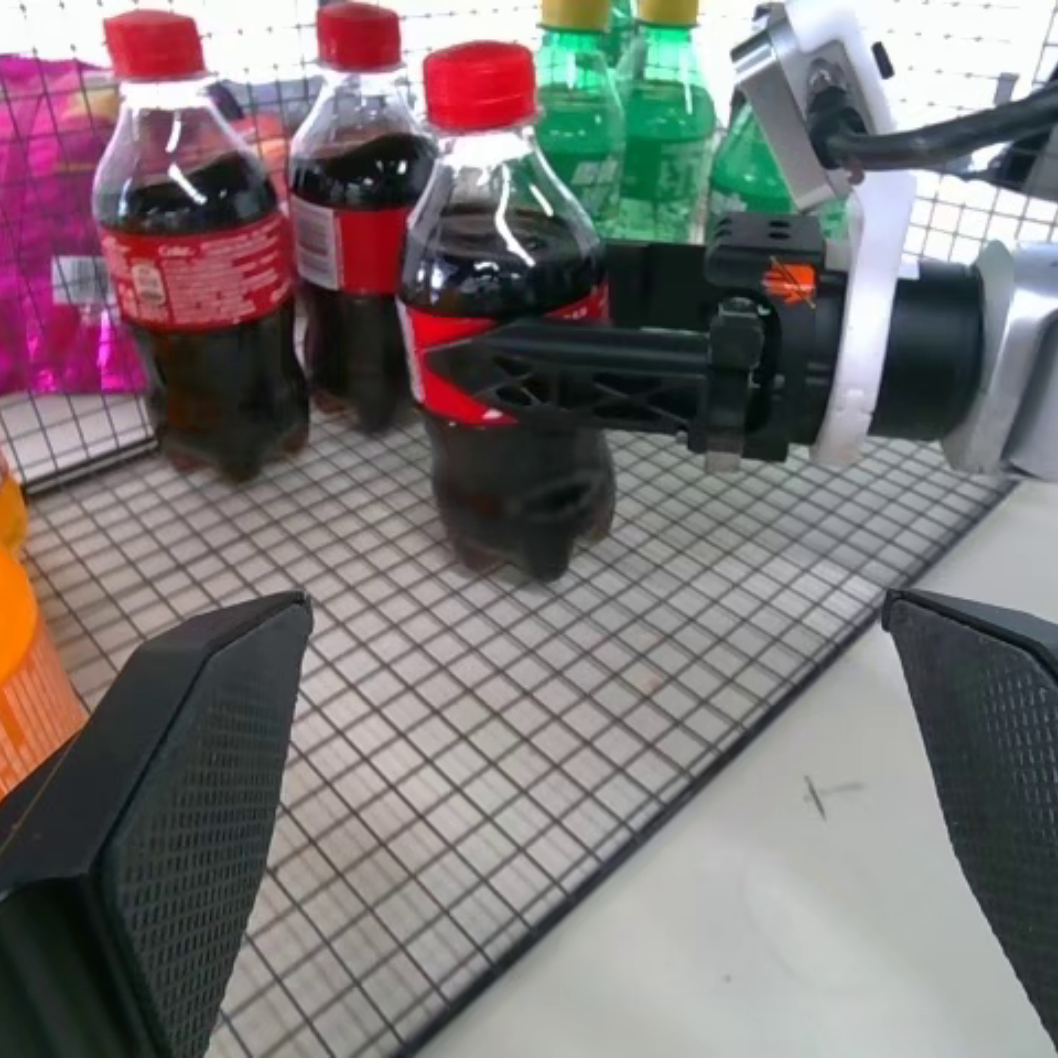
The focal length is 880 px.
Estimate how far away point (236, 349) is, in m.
0.304
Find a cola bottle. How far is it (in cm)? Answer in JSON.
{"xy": [503, 247], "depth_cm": 23.5}
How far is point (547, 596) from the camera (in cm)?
29.7
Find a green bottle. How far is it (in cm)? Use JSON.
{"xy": [580, 111], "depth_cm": 36.7}
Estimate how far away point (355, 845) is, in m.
0.223
